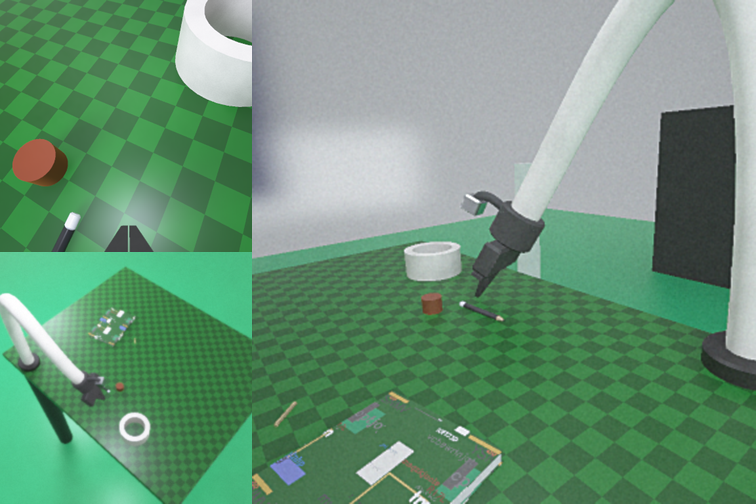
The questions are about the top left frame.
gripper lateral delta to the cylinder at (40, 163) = Left 6 centimetres
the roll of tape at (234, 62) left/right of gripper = Right
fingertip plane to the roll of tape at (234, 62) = 1 centimetre
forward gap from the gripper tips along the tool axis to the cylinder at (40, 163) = 1 centimetre
